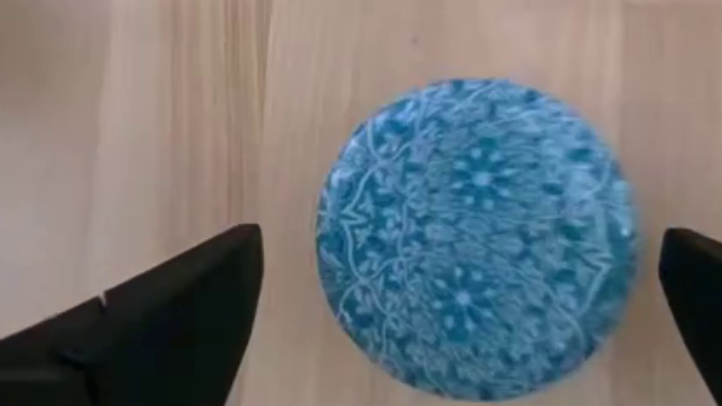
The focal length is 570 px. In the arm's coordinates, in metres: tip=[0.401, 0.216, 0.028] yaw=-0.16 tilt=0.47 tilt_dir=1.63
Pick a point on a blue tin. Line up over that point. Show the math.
Blue tin: at (474, 236)
Spot straight below the gripper: (471, 253)
Error right in the picture ≈ 0.001 m
Error up in the picture ≈ 0.003 m
Picture right, in the arm's axes = (cos(yaw), sin(yaw)) = (cos(-0.16), sin(-0.16)) = (0.987, -0.159)
Picture up, in the arm's axes = (-sin(yaw), cos(yaw)) = (0.159, 0.987)
Move = error right × picture right + error up × picture up = 0.001 × (0.987, -0.159) + 0.003 × (0.159, 0.987) = (0.001, 0.003) m
New position = tip + move = (0.401, 0.216) + (0.001, 0.003) = (0.402, 0.219) m
Distance to move = √(0.001² + 0.003²) = 0.003 m
Already lined up (within 0.02 m)? 0.003 < 0.02, so yes
